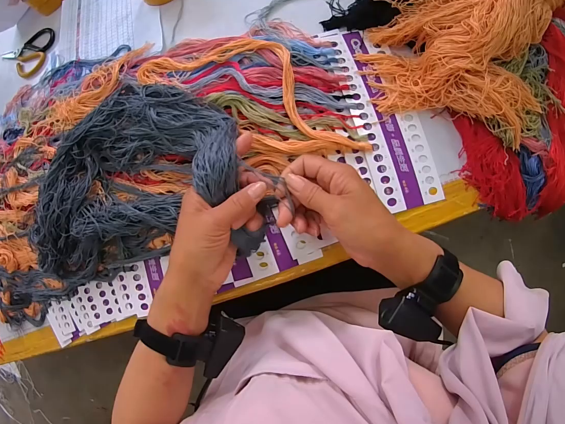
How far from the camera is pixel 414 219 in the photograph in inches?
13.87

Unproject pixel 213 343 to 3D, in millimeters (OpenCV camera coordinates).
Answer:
(-73, 138, 308)

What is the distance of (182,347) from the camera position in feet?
0.907

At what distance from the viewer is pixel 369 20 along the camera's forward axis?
34.9 centimetres

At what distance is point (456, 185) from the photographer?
13.88 inches

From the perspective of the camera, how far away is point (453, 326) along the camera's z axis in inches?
10.55

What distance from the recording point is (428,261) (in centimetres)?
26.8

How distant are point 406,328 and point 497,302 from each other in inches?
4.15

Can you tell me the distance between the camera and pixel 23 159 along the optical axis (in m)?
0.381

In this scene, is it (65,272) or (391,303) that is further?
(65,272)

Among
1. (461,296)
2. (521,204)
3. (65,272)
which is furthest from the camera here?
(65,272)

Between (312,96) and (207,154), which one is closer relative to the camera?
(207,154)

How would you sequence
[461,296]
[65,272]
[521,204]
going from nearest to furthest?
[461,296] → [521,204] → [65,272]

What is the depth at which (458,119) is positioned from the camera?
1.116 feet

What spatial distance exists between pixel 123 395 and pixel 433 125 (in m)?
0.480

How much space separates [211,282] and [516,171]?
0.383 m

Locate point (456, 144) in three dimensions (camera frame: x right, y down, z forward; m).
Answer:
(0.224, -0.093, 0.357)

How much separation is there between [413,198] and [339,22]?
25.3cm

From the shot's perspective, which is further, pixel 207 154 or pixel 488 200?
pixel 488 200

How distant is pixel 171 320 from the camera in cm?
27.4

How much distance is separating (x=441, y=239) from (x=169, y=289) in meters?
0.968

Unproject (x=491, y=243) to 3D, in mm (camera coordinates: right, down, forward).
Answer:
(758, 90, 957)

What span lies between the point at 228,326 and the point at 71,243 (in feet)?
0.823
